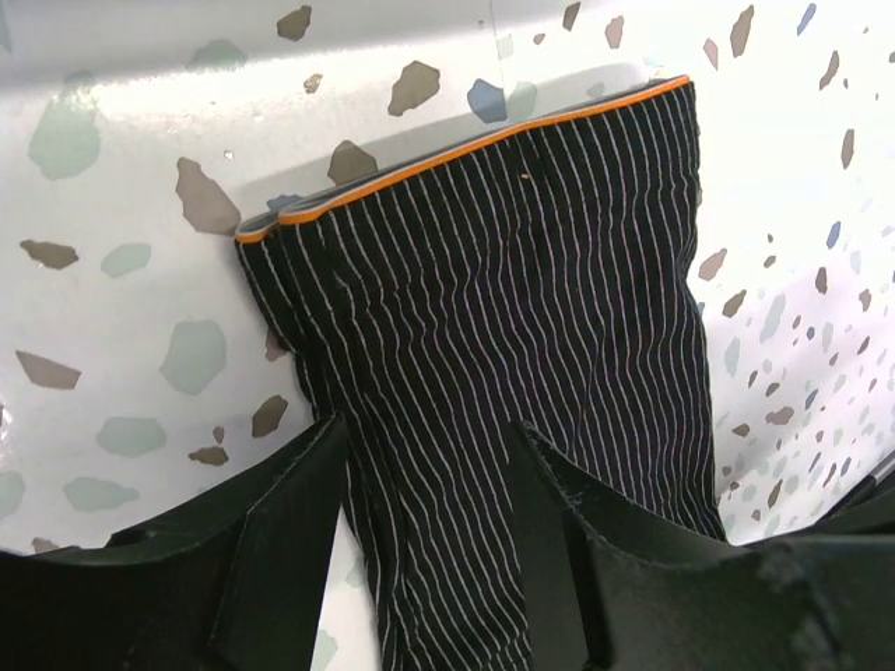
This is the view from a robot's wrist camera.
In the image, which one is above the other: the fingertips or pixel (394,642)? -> the fingertips
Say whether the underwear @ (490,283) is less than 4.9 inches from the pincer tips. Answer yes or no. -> yes
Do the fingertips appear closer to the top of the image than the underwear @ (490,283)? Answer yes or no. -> no
